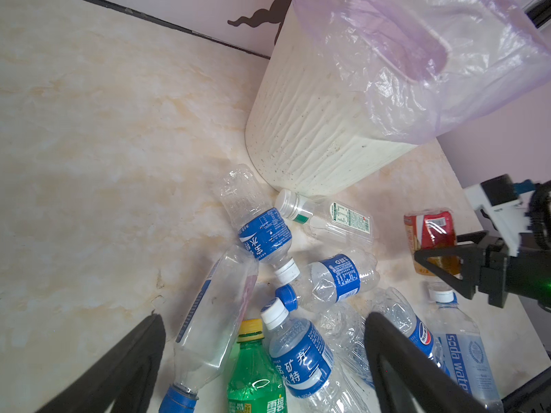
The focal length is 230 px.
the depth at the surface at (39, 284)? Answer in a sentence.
The depth of the surface at (39, 284) is 223 millimetres.
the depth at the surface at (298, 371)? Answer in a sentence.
The depth of the surface at (298, 371) is 261 millimetres.
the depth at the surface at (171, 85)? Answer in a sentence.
The depth of the surface at (171, 85) is 383 millimetres.
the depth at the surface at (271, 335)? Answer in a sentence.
The depth of the surface at (271, 335) is 285 millimetres.
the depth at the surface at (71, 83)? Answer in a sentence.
The depth of the surface at (71, 83) is 307 millimetres.
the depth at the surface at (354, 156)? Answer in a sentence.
The depth of the surface at (354, 156) is 288 millimetres.
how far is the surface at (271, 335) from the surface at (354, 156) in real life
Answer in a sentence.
The distance of the surface at (354, 156) from the surface at (271, 335) is about 228 millimetres.
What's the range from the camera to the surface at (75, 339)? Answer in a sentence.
The camera sees the surface at (75, 339) at a depth of 222 millimetres.
